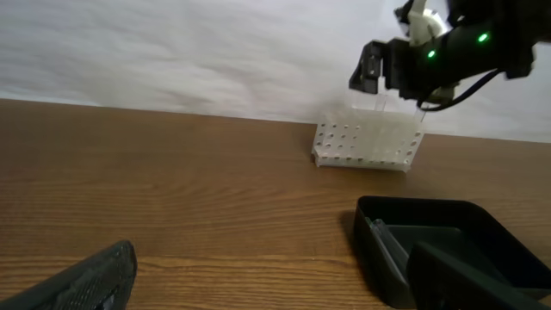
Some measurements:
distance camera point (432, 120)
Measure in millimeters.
roughly 690 mm

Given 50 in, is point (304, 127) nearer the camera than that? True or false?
true

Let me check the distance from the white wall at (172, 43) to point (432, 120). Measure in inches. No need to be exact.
roughly 25 in

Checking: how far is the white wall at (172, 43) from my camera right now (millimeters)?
roughly 536 mm

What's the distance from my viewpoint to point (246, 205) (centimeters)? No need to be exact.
roughly 38 cm

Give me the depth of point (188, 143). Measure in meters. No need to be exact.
roughly 0.50 m

